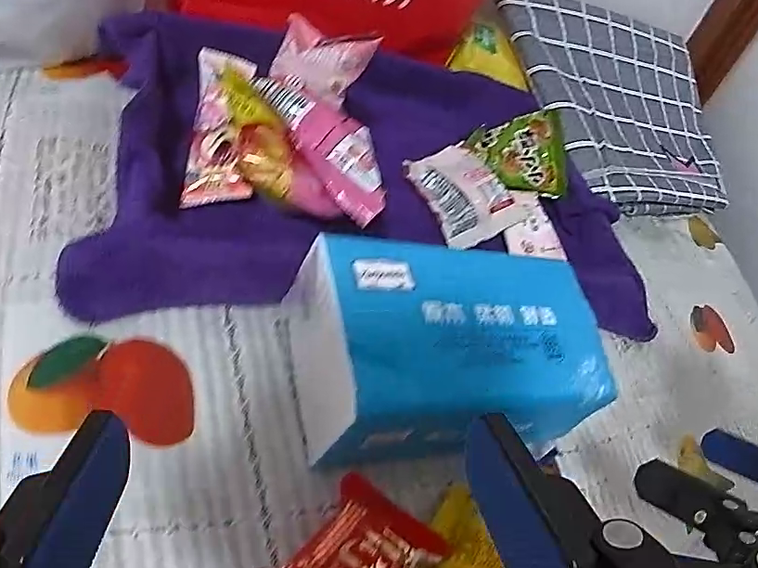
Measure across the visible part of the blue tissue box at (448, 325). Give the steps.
Real size ≈ 9.1 cm
Endpoints: (442, 247), (458, 443)
Size in the image = √((458 − 442)² + (443 − 247)²) = 197 px
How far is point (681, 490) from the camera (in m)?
0.179
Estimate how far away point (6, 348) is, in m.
0.229
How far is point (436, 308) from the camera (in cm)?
24.0
